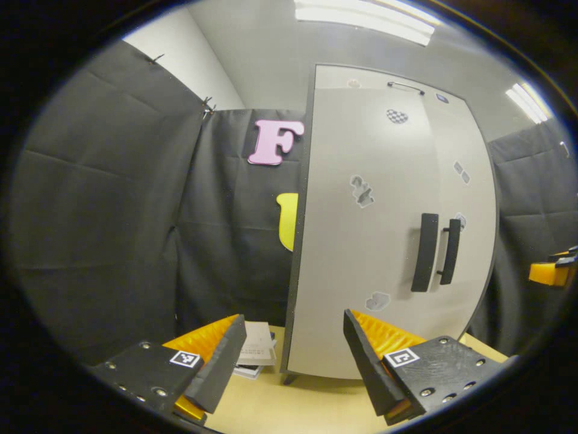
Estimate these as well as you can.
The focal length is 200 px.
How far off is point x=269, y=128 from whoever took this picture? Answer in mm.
1068 millimeters

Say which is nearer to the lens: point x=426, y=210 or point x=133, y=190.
point x=426, y=210

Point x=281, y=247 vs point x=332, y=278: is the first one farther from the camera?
yep

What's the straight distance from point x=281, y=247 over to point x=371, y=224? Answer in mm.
688 millimeters

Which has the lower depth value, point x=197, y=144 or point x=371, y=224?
point x=371, y=224

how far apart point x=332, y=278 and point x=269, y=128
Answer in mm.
1063 millimeters

